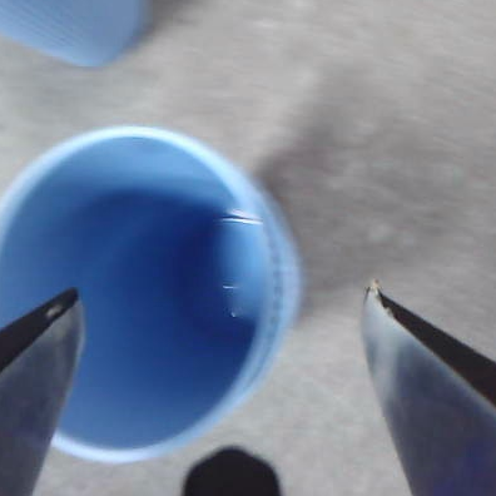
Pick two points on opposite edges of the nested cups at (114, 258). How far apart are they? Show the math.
Actual span: about 8.2 cm
Edges: (41, 157), (225, 412)
Span in the image = sqrt((225 - 41)^2 + (412 - 157)^2) = 314 px
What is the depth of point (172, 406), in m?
0.17
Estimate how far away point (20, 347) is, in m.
0.10
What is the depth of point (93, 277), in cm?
18.8
